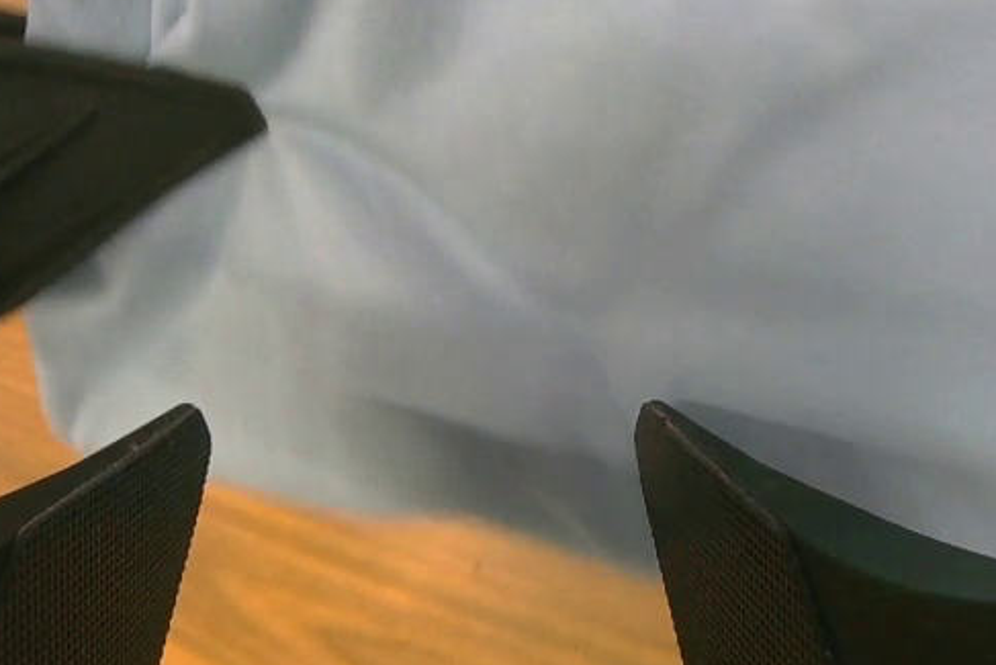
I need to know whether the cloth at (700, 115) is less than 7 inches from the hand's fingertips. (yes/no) yes
